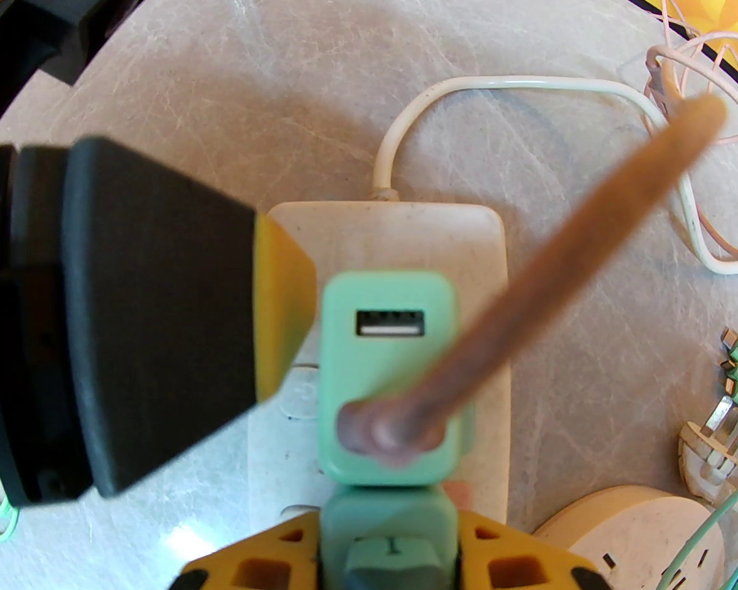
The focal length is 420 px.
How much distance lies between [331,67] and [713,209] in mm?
213

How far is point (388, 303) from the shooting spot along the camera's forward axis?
7.9 centimetres

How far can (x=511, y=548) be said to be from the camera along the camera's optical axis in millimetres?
68

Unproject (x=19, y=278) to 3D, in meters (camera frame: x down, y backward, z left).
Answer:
(-0.003, -0.047, 0.054)

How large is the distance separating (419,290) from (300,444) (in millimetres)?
64

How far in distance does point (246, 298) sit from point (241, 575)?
54 millimetres

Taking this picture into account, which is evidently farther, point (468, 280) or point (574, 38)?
point (574, 38)

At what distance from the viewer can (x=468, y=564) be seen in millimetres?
65

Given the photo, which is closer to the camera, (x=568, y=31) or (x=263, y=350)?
(x=263, y=350)

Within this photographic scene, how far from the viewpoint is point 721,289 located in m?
0.149

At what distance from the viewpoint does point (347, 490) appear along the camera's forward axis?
74 millimetres

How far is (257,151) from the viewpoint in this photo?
0.571ft

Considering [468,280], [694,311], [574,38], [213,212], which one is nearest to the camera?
[213,212]

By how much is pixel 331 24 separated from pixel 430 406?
214 mm

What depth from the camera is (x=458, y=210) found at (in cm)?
13.0

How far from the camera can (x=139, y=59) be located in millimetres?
202

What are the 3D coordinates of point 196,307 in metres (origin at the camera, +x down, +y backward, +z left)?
(0.002, -0.065, 0.028)

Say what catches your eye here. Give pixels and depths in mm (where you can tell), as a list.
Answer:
- white power strip (467,247): 126 mm
- loose white wall plug (710,446): 109 mm
- pink cable (706,68)
- green plug (387,367): 76 mm
- round white socket adapter (632,530): 101 mm
